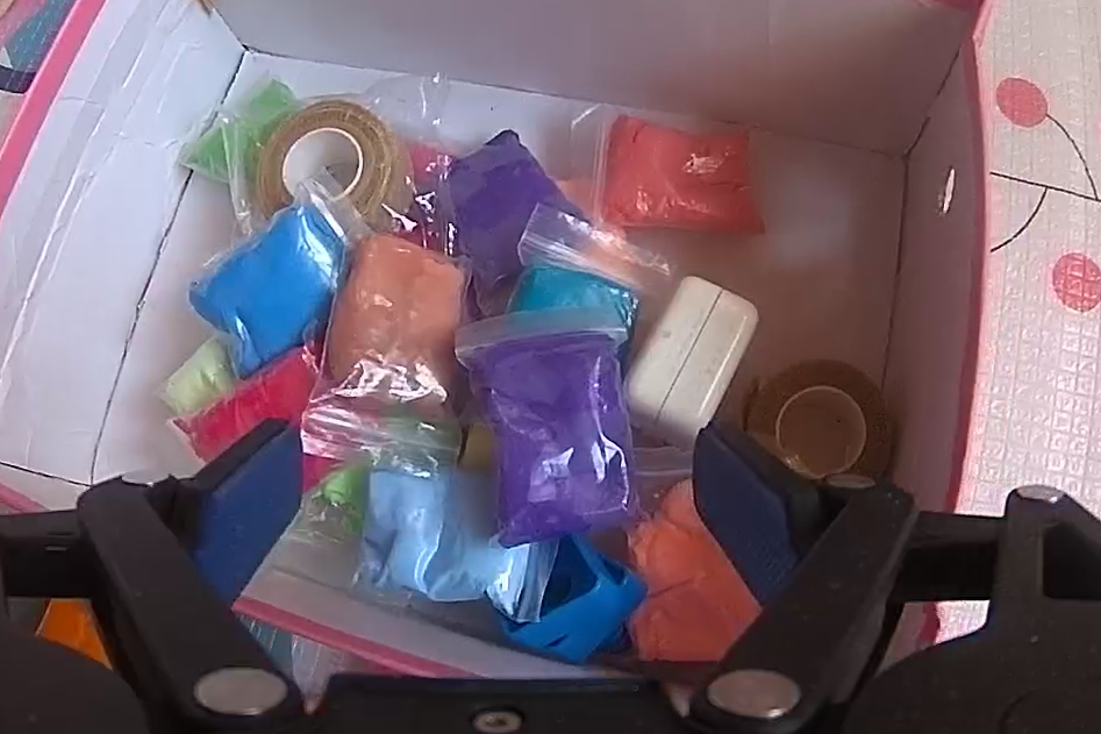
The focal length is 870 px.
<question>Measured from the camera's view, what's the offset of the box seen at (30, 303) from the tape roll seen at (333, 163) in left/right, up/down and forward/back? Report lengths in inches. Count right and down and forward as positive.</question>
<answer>-4.1, 1.9, -0.9</answer>
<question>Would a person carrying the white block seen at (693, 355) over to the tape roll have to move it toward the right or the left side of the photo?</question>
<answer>left</answer>
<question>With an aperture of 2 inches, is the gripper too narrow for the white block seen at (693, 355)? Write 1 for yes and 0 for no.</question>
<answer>0</answer>
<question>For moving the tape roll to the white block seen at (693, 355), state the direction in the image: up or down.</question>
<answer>down</answer>
